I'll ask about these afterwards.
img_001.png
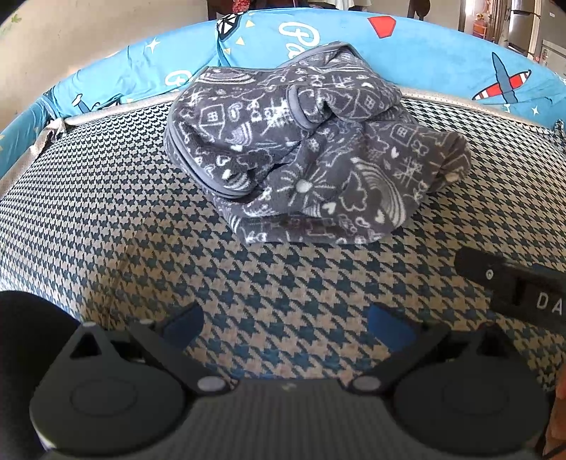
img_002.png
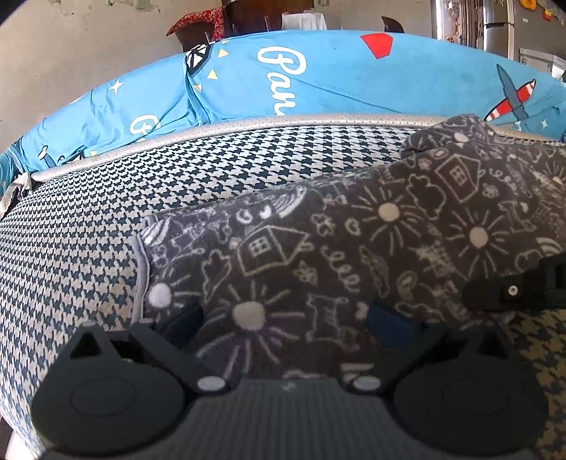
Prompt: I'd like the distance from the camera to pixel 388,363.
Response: Estimated at 66 mm.

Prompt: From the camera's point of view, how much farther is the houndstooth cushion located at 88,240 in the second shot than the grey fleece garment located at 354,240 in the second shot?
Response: 92 mm, approximately.

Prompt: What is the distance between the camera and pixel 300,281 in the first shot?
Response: Maybe 223 mm.

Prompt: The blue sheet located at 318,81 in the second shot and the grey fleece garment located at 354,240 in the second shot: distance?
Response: Just about 342 mm.

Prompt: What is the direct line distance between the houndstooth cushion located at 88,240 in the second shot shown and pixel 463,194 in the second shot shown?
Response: Around 400 mm.

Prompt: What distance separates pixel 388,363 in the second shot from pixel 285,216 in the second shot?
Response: That's roughly 131 mm.

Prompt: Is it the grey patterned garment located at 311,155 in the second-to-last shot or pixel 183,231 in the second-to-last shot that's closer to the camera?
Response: That would be the grey patterned garment located at 311,155 in the second-to-last shot.

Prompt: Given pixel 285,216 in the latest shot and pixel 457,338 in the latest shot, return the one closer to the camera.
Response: It's pixel 457,338 in the latest shot.

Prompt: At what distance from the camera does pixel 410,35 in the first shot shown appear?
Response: The camera is 360 mm from pixel 410,35 in the first shot shown.

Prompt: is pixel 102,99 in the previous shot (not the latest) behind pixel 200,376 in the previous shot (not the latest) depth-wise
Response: Yes

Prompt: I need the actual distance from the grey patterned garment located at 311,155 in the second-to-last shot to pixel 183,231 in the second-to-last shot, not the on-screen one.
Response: approx 156 mm

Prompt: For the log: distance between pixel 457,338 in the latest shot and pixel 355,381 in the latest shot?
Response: About 44 mm.

